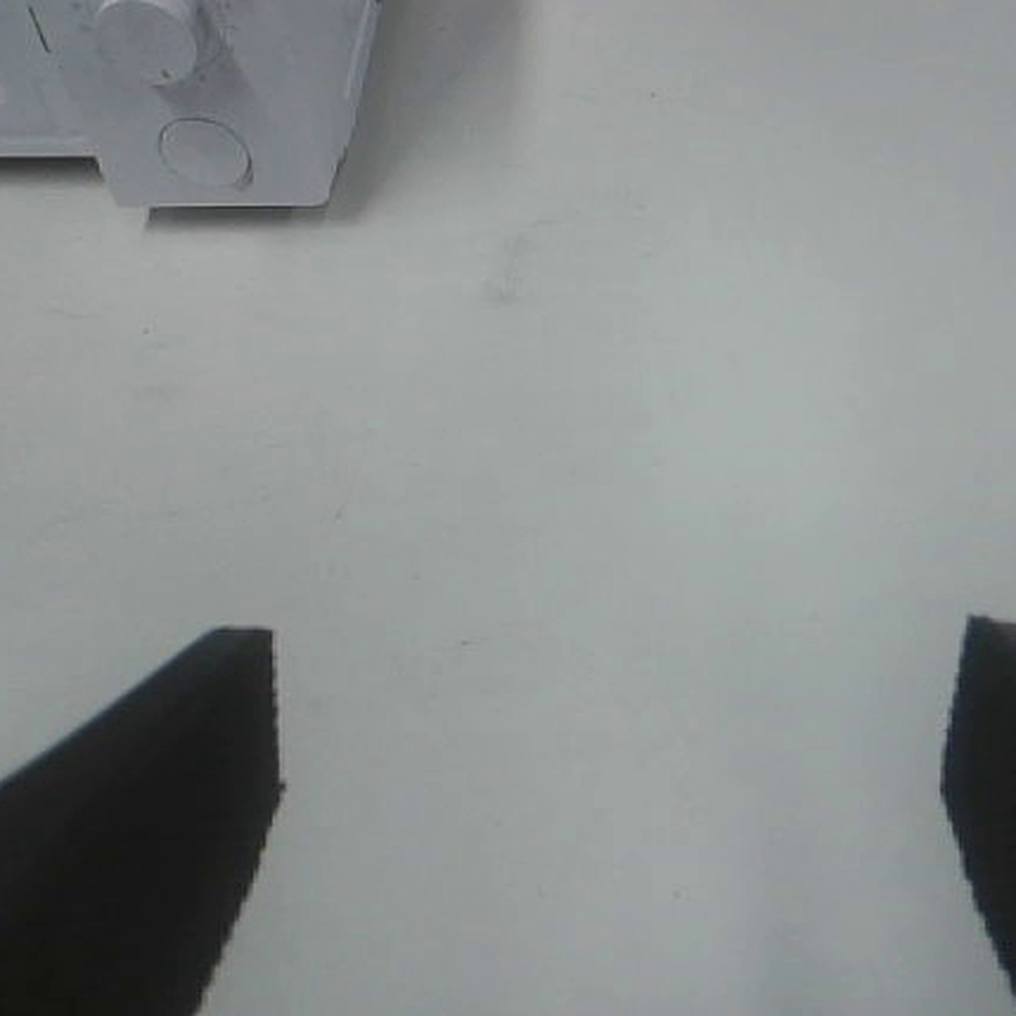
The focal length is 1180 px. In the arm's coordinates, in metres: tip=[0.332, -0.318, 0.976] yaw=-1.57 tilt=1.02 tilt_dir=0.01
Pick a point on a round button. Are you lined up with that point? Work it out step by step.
Round button: pixel (202, 150)
Going straight down, the gripper lands: below the image
Error right in the image ≈ -0.169 m
Error up in the image ≈ 0.342 m
Image right, in the arm's axes = (cos(yaw), sin(yaw)) = (cos(-1.57), sin(-1.57)) = (0.001, -1.000)
Image up, in the arm's axes = (-sin(yaw), cos(yaw)) = (1.000, 0.001)
Move = error right × image right + error up × image up = -0.169 × (0.001, -1.000) + 0.342 × (1.000, 0.001) = (0.342, 0.169) m
New position = tip + move = (0.332, -0.318) + (0.342, 0.169) = (0.674, -0.149) m
Length of the move = √(0.342² + 0.169²) = 0.381 m
Lined up (within 0.02 m)? 0.381 ≥ 0.02, so no
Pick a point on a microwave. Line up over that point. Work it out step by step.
Microwave: pixel (261, 22)
Going straight down, the gripper lands: below the image
Error right in the image ≈ -0.131 m
Error up in the image ≈ 0.346 m
Image right, in the arm's axes = (cos(yaw), sin(yaw)) = (cos(-1.57), sin(-1.57)) = (0.001, -1.000)
Image up, in the arm's axes = (-sin(yaw), cos(yaw)) = (1.000, 0.001)
Move = error right × image right + error up × image up = -0.131 × (0.001, -1.000) + 0.346 × (1.000, 0.001) = (0.346, 0.131) m
New position = tip + move = (0.332, -0.318) + (0.346, 0.131) = (0.678, -0.187) m
Length of the move = √(0.346² + 0.131²) = 0.370 m
Already lined up (within 0.02 m)? 0.370 ≥ 0.02, so no
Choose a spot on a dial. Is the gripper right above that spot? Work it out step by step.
Dial: pixel (148, 27)
Going straight down, the gripper lands: below the image
Error right in the image ≈ -0.168 m
Error up in the image ≈ 0.330 m
Image right, in the arm's axes = (cos(yaw), sin(yaw)) = (cos(-1.57), sin(-1.57)) = (0.001, -1.000)
Image up, in the arm's axes = (-sin(yaw), cos(yaw)) = (1.000, 0.001)
Move = error right × image right + error up × image up = -0.168 × (0.001, -1.000) + 0.330 × (1.000, 0.001) = (0.330, 0.168) m
New position = tip + move = (0.332, -0.318) + (0.330, 0.168) = (0.662, -0.150) m
Length of the move = √(0.330² + 0.168²) = 0.370 m
Lined up (within 0.02 m)? 0.370 ≥ 0.02, so no
